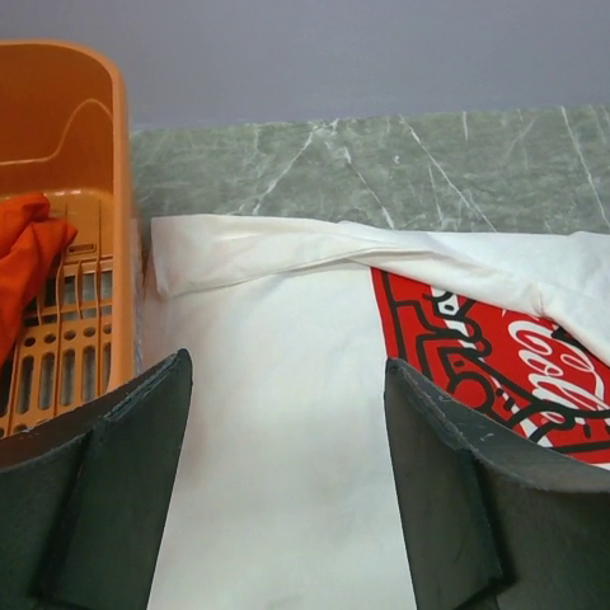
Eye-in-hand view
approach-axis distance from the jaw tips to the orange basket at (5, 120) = 0.313 metres
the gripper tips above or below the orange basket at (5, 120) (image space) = below
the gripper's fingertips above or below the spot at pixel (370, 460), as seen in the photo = above
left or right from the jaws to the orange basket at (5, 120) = left
